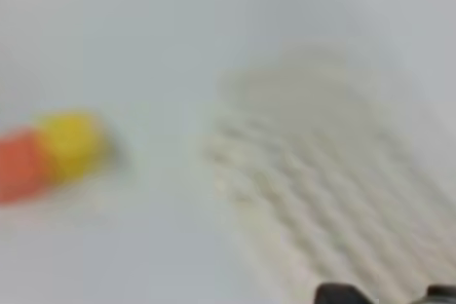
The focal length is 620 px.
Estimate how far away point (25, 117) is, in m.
0.482
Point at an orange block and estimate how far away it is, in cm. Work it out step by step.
Location: (12, 161)
Opposite edges: (4, 135), (18, 199)
Apparent size = √((18 − 4)² + (199 − 135)²) = 66 px
True size ≈ 4.4 cm
Distance = focal length × true size / apparent size = 620 × 4.4 / 66 = 41.3 cm
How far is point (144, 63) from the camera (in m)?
0.539
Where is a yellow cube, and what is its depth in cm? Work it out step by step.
Location: (72, 138)
Opposite edges: (63, 114), (84, 174)
Apparent size = √((84 − 63)² + (174 − 114)²) = 64 px
True size ≈ 4.5 cm
Distance = focal length × true size / apparent size = 620 × 4.5 / 64 = 43.6 cm
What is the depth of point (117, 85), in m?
0.517
